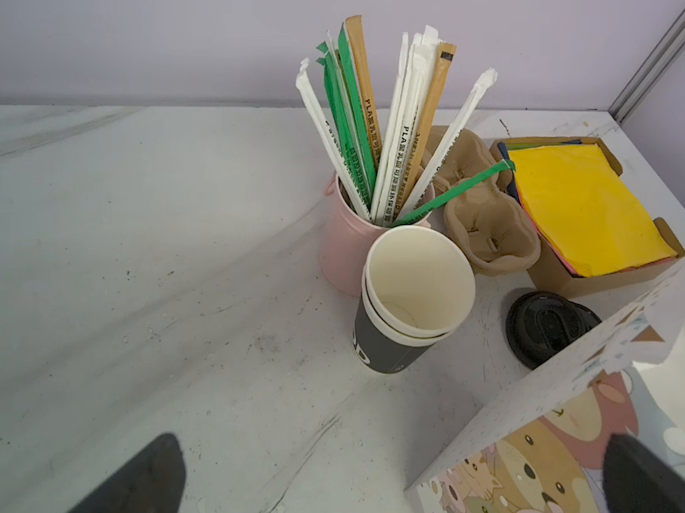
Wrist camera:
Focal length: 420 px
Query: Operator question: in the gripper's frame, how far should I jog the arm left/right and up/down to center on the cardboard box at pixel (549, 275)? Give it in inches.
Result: Move 6.9 in right and 7.3 in down.
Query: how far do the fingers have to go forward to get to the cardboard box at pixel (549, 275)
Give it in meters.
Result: About 0.349 m along the axis.
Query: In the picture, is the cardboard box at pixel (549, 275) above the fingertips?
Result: Yes.
